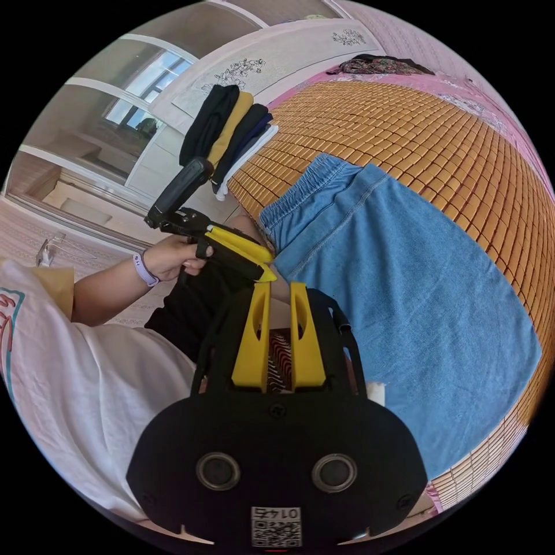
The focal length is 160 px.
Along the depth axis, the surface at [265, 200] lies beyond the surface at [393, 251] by 185 mm.
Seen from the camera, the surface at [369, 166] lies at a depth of 196 mm.
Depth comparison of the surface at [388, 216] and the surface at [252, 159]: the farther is the surface at [252, 159].
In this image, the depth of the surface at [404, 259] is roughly 161 mm.
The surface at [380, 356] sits 161 mm from the camera.
